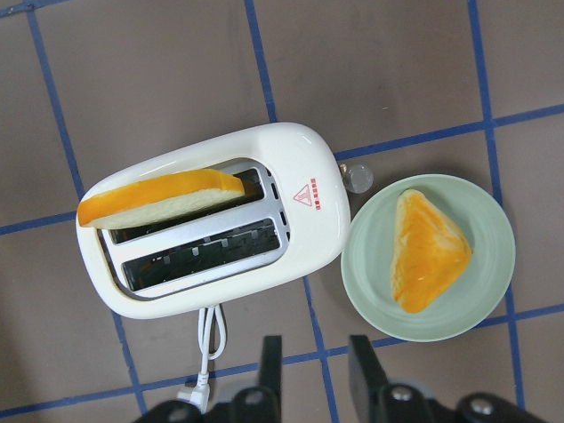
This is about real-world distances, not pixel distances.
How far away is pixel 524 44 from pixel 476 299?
294mm

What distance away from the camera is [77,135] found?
1.597 ft

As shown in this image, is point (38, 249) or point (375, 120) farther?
point (38, 249)

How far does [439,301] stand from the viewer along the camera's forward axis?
19.63 inches

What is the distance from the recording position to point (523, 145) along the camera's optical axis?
1.547 ft

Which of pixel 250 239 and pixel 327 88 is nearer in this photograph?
pixel 250 239

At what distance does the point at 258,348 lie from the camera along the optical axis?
52.3 centimetres

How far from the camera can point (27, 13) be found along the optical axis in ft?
1.53

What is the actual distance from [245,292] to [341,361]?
246 mm

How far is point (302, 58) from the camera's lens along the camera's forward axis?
18.25 inches

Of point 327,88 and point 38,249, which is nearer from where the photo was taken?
point 327,88

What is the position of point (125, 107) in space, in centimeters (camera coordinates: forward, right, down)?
(47.9, -18.0, -12.1)

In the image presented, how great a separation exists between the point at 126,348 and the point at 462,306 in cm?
42.1

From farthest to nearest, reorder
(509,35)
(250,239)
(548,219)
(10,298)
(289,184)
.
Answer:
(10,298)
(548,219)
(509,35)
(250,239)
(289,184)

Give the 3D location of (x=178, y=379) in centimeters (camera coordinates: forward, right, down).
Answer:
(53.5, -13.4, 21.8)

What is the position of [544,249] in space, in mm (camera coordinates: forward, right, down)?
(491, 314, 45)

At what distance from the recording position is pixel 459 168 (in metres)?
0.48

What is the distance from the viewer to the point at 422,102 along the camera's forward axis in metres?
0.47

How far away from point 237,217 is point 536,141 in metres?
0.37

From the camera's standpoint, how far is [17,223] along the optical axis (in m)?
0.51

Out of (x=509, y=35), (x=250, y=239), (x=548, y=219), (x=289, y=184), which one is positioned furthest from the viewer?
(x=548, y=219)

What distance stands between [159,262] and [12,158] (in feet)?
0.84

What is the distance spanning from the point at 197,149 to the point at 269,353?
8.62 inches
